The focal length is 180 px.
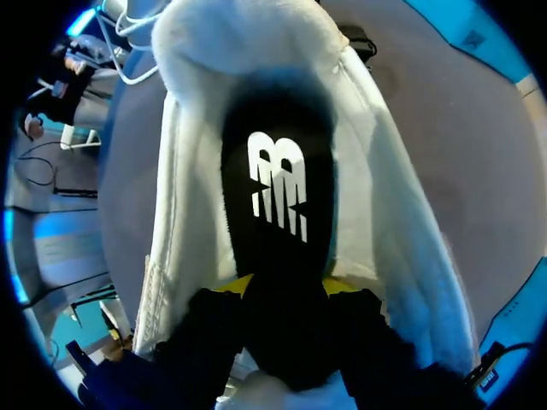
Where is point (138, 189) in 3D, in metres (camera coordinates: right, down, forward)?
(-0.181, -0.026, 0.165)

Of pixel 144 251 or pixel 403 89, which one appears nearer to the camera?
pixel 403 89

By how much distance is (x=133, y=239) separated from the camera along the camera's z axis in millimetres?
171

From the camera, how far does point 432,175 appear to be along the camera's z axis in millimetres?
109

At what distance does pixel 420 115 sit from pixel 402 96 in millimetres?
23

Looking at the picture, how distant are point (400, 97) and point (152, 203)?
268 mm

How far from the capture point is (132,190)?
168 mm

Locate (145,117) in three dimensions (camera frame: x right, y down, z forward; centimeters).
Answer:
(-18.8, -12.4, 16.2)

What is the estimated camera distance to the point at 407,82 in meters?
0.107

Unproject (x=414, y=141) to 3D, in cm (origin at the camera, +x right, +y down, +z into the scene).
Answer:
(10.5, -5.6, 11.1)

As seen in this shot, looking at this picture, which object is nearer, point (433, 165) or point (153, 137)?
point (433, 165)

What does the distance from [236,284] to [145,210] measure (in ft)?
0.505

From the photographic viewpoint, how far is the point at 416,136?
11.0cm

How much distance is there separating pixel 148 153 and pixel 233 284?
0.184m

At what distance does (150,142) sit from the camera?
6.25 inches

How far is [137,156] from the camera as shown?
6.48 inches

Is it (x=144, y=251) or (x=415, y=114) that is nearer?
(x=415, y=114)

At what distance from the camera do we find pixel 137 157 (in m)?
0.165

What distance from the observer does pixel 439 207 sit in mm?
109

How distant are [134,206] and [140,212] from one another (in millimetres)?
17
